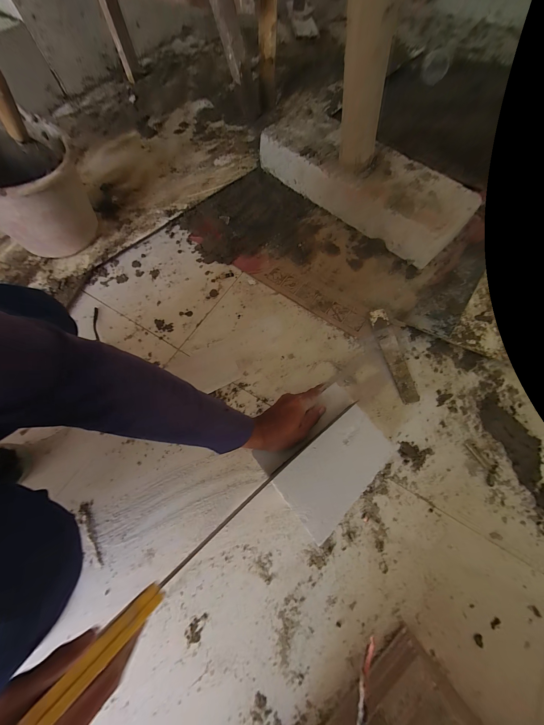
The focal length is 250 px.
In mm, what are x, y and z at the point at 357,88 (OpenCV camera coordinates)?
(179, -574, 526)

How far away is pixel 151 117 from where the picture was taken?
85.8 centimetres

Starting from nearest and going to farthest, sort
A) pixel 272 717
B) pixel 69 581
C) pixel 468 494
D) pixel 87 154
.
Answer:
pixel 69 581, pixel 272 717, pixel 468 494, pixel 87 154

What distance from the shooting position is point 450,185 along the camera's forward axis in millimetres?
615

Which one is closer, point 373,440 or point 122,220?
point 373,440

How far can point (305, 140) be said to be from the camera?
2.337 feet

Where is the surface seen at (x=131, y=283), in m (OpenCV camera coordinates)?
(-0.363, -0.203, 0.649)

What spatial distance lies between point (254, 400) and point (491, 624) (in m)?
0.513

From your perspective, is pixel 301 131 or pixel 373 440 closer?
pixel 373 440

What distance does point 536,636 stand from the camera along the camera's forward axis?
0.378 m

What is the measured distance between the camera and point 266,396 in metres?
0.531

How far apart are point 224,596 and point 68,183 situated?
840 mm

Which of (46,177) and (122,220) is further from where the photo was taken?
(122,220)

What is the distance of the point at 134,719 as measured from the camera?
0.355m

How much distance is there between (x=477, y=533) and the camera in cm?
43.1

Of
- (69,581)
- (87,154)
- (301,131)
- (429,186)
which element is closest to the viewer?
(69,581)

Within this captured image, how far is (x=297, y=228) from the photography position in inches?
27.20

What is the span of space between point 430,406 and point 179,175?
0.940m

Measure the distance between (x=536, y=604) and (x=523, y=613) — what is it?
2.7 centimetres

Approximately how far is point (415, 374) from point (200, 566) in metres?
0.547

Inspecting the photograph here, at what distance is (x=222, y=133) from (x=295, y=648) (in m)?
1.304

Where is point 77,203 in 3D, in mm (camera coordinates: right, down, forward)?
(-444, -362, 574)

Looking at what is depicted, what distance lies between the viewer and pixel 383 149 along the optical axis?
66.4 cm
